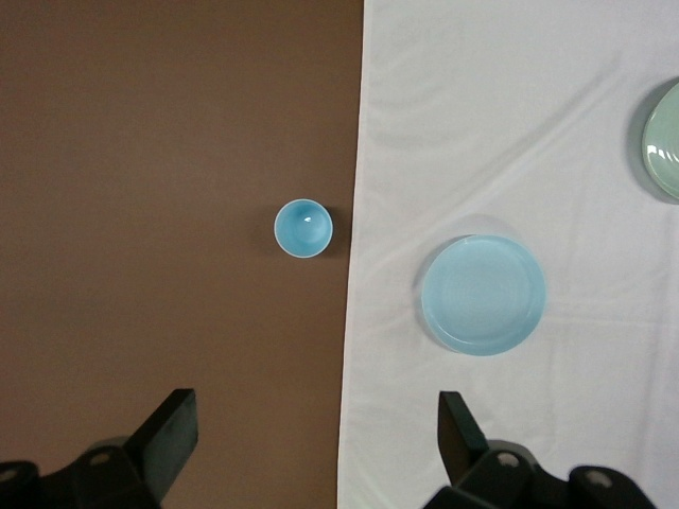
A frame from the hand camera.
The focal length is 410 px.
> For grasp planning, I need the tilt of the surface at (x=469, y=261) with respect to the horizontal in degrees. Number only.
1
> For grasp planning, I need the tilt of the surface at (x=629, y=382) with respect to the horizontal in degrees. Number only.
0
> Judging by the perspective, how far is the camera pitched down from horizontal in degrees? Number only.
84
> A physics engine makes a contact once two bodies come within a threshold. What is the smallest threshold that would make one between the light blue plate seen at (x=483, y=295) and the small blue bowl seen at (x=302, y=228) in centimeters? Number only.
15.3
